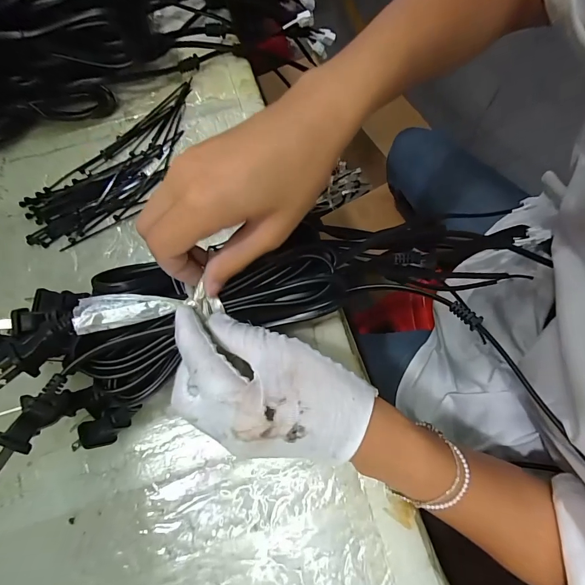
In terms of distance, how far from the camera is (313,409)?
0.188 m

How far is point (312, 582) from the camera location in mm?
236

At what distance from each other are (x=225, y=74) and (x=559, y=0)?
295mm

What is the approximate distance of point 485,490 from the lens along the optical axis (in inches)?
9.82

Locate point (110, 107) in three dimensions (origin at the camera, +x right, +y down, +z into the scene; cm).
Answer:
(-19.2, -19.6, 37.0)

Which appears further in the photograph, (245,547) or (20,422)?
(245,547)

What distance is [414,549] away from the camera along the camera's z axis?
24.2cm

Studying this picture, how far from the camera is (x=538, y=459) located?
0.368m

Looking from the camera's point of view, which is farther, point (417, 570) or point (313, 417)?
point (417, 570)

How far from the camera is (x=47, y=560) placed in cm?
24.7

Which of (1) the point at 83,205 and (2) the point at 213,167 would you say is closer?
(2) the point at 213,167

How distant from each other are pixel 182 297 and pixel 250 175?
95 millimetres

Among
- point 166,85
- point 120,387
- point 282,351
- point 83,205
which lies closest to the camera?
point 282,351

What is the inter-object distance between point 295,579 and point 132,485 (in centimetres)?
13.2

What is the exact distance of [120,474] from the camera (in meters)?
0.261

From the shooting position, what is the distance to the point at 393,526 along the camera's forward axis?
9.69 inches

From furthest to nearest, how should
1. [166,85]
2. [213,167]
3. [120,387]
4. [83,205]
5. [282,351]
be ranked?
[166,85], [83,205], [120,387], [282,351], [213,167]

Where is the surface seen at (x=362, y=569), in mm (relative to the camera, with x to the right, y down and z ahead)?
(48, 188, 239)

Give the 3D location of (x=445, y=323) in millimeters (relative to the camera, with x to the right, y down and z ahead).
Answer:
(195, 40, 447)

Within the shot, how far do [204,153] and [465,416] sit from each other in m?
0.395

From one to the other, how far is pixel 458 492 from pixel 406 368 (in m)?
0.266

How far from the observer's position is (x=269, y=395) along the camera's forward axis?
0.617 ft

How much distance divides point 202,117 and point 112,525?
1.211 ft
